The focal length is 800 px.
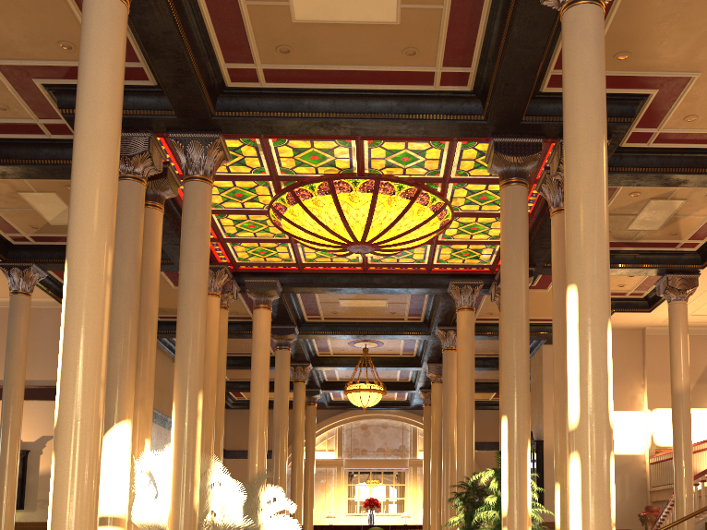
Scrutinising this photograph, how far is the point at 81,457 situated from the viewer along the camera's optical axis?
19.6ft

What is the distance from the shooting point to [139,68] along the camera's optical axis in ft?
32.2

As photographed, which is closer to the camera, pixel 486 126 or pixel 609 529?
pixel 609 529

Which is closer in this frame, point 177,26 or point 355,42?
point 177,26

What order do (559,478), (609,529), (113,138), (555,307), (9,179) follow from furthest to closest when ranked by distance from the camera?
1. (9,179)
2. (555,307)
3. (559,478)
4. (113,138)
5. (609,529)

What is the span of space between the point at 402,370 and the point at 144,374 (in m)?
15.5

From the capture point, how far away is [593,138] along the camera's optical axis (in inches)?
262

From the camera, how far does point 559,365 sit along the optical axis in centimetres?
1038

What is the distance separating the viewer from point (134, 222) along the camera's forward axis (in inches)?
405

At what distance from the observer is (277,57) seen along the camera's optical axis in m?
9.52

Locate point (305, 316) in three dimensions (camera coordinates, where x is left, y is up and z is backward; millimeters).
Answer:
(1119, -1222, -19351)

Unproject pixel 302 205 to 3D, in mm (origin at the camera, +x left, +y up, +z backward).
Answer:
(770, 850, -12510)

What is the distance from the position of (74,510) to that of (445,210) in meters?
8.31

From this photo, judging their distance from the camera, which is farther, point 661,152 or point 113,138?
point 661,152

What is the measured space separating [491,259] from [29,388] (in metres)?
10.5

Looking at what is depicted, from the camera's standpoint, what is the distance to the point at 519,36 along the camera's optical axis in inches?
333

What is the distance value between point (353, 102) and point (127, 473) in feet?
16.7

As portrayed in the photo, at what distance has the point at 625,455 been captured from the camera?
19510mm

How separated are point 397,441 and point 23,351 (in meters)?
18.4

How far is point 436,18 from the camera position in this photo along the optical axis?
8780 millimetres

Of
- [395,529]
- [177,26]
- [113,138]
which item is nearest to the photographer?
[113,138]

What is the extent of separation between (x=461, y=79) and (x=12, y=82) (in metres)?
5.18

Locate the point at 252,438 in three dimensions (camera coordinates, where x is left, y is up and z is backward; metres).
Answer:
(1.87, -3.22, -14.91)
